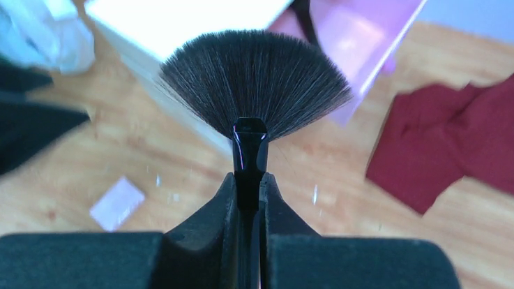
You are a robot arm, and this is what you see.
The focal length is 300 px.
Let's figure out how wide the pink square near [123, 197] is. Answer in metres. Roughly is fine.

roughly 0.07 m

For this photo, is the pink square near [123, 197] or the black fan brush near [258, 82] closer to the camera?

Going with the black fan brush.

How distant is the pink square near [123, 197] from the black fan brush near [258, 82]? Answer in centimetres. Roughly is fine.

That's roughly 41 cm.

